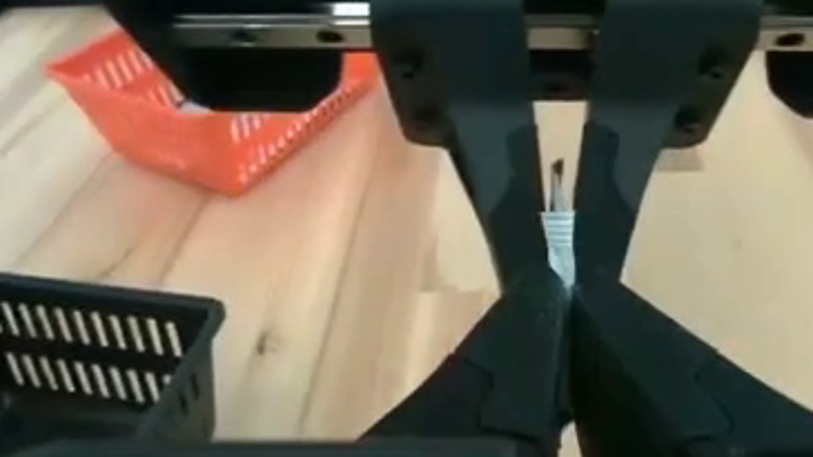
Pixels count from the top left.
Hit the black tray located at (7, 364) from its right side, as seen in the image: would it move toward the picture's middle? no
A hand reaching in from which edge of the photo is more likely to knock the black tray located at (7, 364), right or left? left
